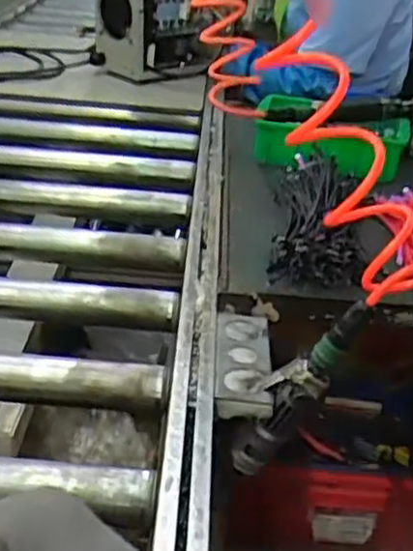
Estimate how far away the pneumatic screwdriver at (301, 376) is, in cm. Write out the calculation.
Edges: (373, 307), (232, 462)
Physical size across the view: about 20.0 cm
Size in the image = sqrt((373 - 232)^2 + (462 - 307)^2) = 210 px
Focal length: about 750 px
Depth = focal length * physical size / size in the image = 750 * 20.0 / 210 = 71.4 cm
